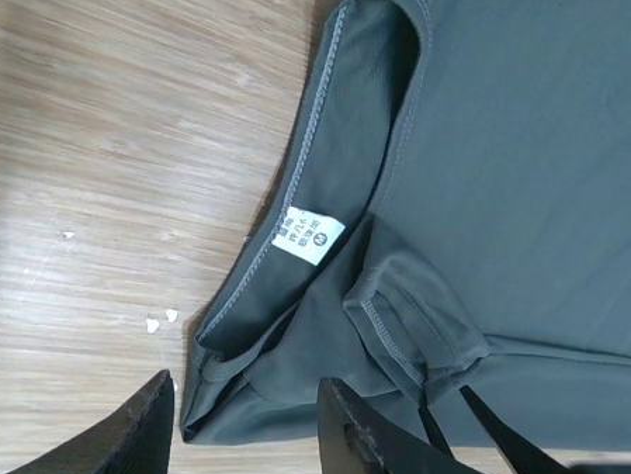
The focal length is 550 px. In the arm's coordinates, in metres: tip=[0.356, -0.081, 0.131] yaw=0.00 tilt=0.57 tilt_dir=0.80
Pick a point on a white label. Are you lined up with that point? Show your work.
White label: pixel (308, 234)
Spot straight below the gripper: (141, 244)
Offset right in the image: about 0.080 m
Offset up in the image: about -0.004 m
Image right, in the arm's axes = (cos(yaw), sin(yaw)) = (cos(0.00), sin(0.00)) = (1.000, 0.000)
Image up, in the arm's axes = (-sin(yaw), cos(yaw)) = (0.000, 1.000)
Move = offset right * image right + offset up * image up = 0.080 * (1.000, 0.000) + (-0.004) * (0.000, 1.000) = (0.080, -0.004) m
New position = tip + move = (0.356, -0.081) + (0.080, -0.004) = (0.436, -0.085) m
Length of the move = sqrt(0.080^2 + (-0.004)^2) = 0.080 m
Lined up (within 0.02 m)? 0.080 >= 0.02, so no
